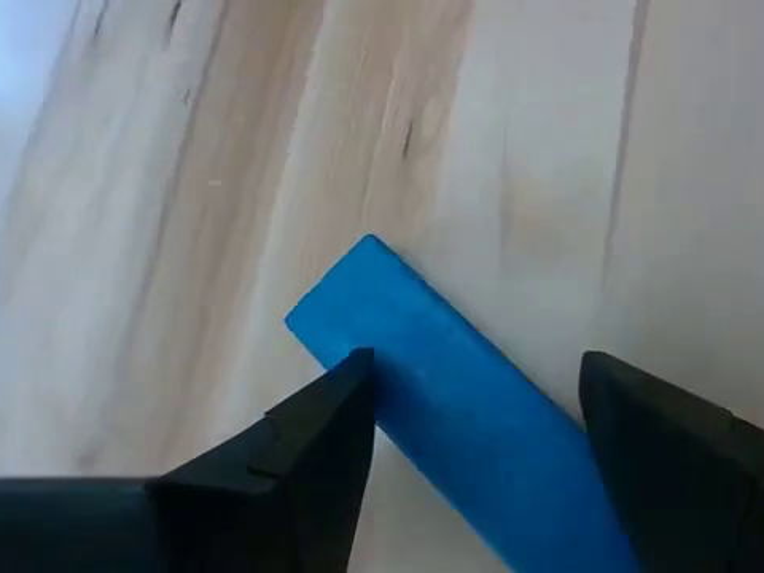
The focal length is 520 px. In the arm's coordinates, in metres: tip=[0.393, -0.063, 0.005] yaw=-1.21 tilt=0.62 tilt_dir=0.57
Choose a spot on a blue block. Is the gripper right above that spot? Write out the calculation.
Blue block: at (441, 405)
Spot straight below the gripper: (477, 381)
Error right in the image ≈ -0.006 m
Error up in the image ≈ -0.005 m
Image right, in the arm's axes = (cos(yaw), sin(yaw)) = (cos(-1.21), sin(-1.21)) = (0.353, -0.936)
Image up, in the arm's axes = (-sin(yaw), cos(yaw)) = (0.936, 0.353)
Move = error right × image right + error up × image up = -0.006 × (0.353, -0.936) + (-0.005) × (0.936, 0.353) = (-0.007, 0.004) m
Goal = tip + move = (0.393, -0.063) + (-0.007, 0.004) = (0.386, -0.059) m
Distance to move = √((-0.007)² + 0.004²) = 0.008 m
Lined up (within 0.02 m)? 0.008 < 0.02, so yes
